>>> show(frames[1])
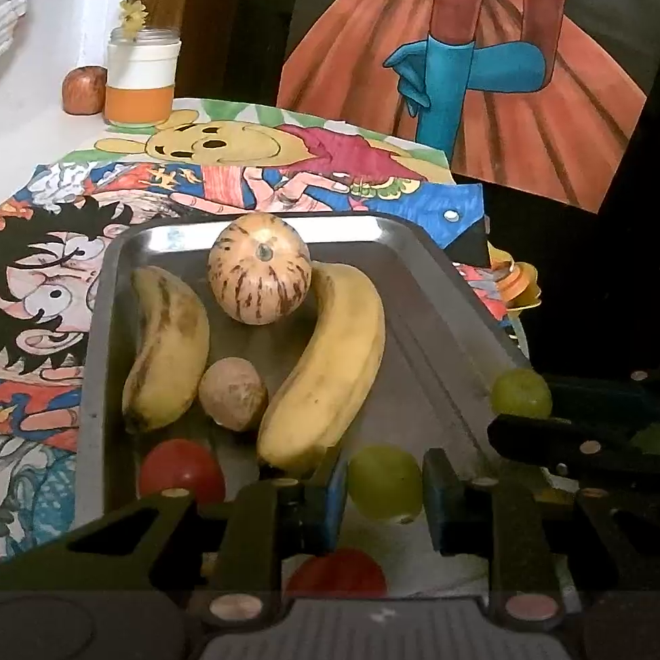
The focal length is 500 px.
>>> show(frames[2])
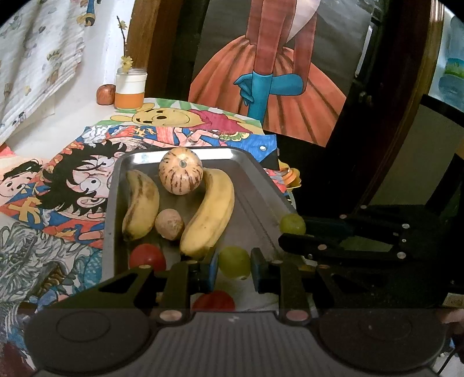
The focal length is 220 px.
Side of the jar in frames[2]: left.
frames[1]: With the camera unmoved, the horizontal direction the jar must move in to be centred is right.
